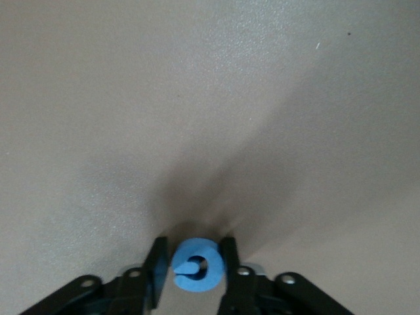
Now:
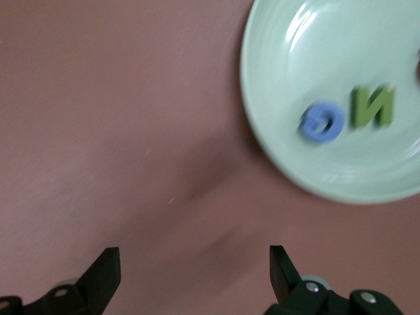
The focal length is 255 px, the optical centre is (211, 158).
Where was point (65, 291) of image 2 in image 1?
on the gripper
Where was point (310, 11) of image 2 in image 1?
out of view
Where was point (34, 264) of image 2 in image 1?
[129, 183]
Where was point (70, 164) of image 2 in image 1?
[164, 15]
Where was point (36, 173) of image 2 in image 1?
[117, 39]
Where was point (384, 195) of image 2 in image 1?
out of view
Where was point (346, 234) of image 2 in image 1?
out of view
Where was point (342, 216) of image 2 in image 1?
out of view
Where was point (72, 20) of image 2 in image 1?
out of view
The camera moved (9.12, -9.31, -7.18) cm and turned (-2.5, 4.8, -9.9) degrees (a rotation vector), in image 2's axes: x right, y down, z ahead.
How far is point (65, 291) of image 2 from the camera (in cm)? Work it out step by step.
Same point in image 1: it moves with the camera, so can't triangulate
Depth by eye ~ 10.4 cm
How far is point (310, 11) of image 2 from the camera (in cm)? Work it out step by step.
Same point in image 1: out of view, so can't triangulate
Depth by eye ~ 18.7 cm
